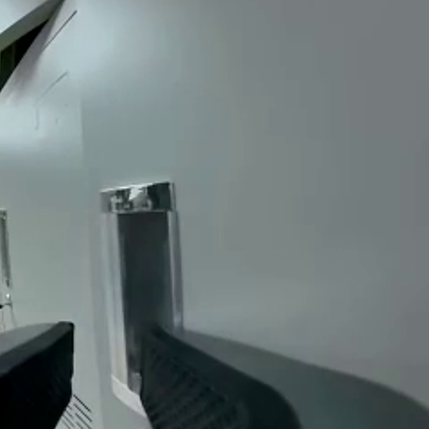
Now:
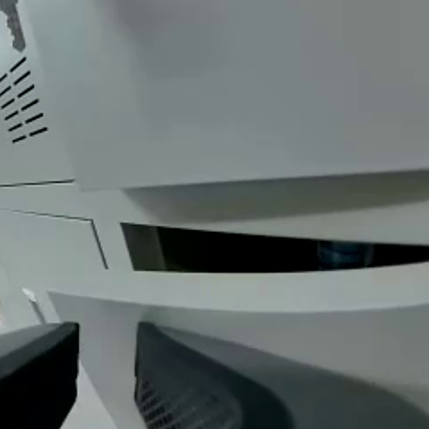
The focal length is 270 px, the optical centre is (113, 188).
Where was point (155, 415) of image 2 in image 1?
on the gripper
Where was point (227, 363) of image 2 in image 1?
on the gripper
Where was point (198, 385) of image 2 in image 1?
on the gripper
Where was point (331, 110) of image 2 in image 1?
out of view
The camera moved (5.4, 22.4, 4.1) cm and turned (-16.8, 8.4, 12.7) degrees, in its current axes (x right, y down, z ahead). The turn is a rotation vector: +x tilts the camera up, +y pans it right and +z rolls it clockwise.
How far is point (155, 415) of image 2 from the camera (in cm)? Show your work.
Match in image 1: it moves with the camera, so can't triangulate
Depth ≈ 8.9 cm
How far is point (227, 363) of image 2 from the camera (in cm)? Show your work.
Match in image 1: it moves with the camera, so can't triangulate
Depth ≈ 6.7 cm
